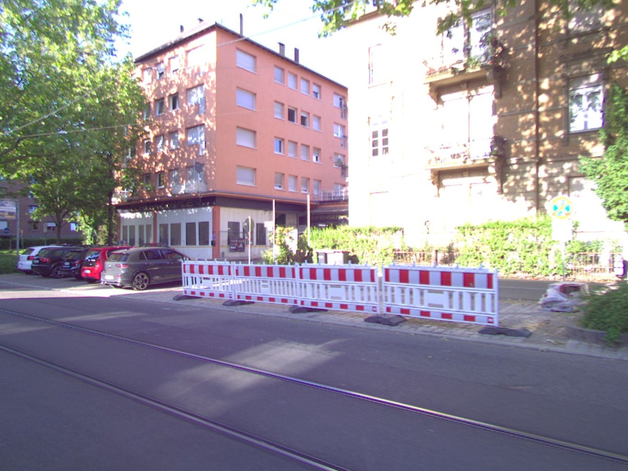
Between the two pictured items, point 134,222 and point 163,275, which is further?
point 134,222

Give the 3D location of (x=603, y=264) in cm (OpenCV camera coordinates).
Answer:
(928, 92, 1611)

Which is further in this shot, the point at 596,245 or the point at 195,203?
the point at 195,203

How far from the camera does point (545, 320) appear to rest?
30.8 ft

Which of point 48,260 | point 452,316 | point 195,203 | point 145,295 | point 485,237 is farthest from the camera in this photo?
point 195,203

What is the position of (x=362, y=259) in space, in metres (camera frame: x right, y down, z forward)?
(2.11, 1.02, 21.51)

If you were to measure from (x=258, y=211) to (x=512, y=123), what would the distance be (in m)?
20.6

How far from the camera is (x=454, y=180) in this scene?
22.3 metres

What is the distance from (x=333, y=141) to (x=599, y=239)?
3140cm

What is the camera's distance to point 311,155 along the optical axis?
42.4 metres

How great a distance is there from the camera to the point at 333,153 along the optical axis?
150 feet

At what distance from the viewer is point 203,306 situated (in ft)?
40.7

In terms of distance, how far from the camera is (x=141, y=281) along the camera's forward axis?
639 inches

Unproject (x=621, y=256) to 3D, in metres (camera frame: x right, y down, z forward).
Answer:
(9.97, 0.66, 16.30)

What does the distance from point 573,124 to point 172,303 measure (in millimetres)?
17160

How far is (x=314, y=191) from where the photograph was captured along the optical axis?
43.0 meters

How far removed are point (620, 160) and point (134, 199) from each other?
33144 mm

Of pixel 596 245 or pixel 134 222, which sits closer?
pixel 596 245

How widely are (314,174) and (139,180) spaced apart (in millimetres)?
15291

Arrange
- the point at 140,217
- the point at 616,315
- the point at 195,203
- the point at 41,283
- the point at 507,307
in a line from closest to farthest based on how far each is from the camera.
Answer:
the point at 616,315 < the point at 507,307 < the point at 41,283 < the point at 195,203 < the point at 140,217

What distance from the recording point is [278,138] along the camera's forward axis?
3885 centimetres

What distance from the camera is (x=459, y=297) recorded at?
13139mm

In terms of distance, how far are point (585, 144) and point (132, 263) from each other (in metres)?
17.7
